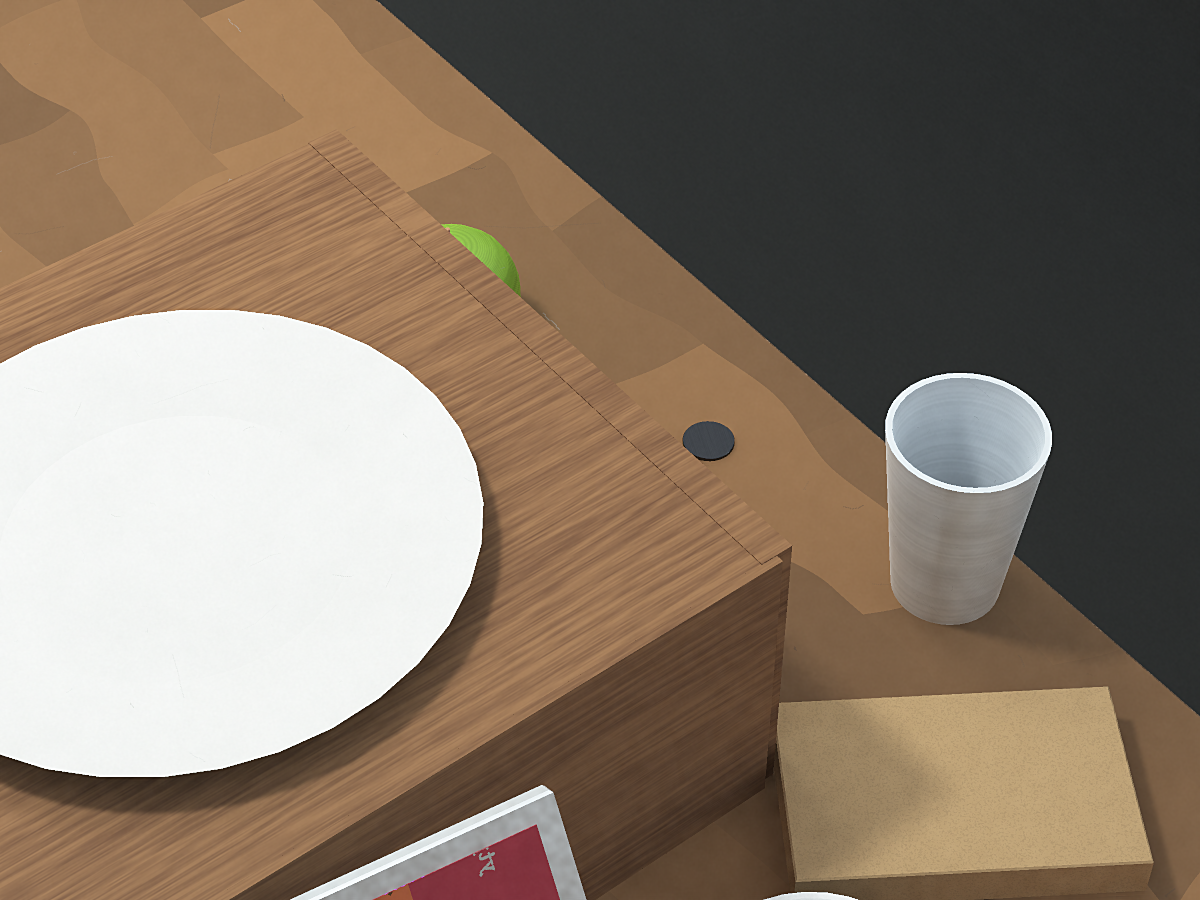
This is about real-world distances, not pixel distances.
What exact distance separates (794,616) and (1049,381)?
451 mm

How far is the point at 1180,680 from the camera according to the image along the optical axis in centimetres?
153.6

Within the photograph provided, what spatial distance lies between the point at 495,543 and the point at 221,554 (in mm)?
105

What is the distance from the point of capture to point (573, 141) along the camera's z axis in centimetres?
187.6

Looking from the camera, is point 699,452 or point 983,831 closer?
point 983,831

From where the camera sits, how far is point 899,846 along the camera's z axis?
3.290 ft

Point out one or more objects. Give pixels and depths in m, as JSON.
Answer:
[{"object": "coin", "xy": [709, 440], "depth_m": 1.187}, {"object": "plate", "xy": [217, 539], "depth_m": 0.943}]

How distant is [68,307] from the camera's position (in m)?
1.038

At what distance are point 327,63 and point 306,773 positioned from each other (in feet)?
2.040

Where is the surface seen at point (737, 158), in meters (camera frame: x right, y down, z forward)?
(0.095, -0.201, 1.690)

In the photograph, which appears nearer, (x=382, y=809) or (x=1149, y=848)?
(x=382, y=809)

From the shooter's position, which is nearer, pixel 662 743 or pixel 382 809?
pixel 382 809

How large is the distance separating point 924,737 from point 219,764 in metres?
0.328

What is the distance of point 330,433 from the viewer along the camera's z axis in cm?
97.7

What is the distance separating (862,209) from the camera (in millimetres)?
1591

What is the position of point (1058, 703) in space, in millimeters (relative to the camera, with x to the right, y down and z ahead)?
(197, 109, 1053)

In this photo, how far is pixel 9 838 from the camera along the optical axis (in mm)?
854

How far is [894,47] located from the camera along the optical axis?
148.2 cm
